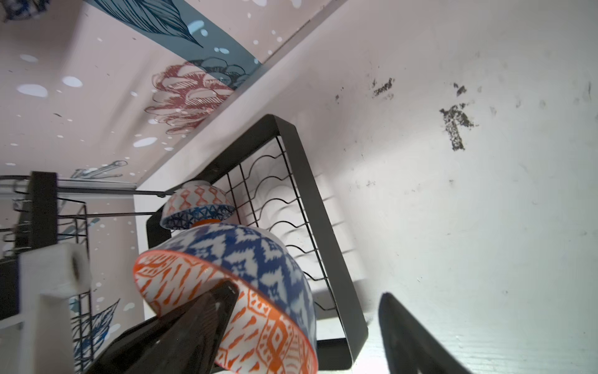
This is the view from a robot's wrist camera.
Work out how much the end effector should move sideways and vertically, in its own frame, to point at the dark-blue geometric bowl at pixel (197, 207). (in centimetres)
left: 14.9; down: 8.6

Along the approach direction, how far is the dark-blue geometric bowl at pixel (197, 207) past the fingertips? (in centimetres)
21.0

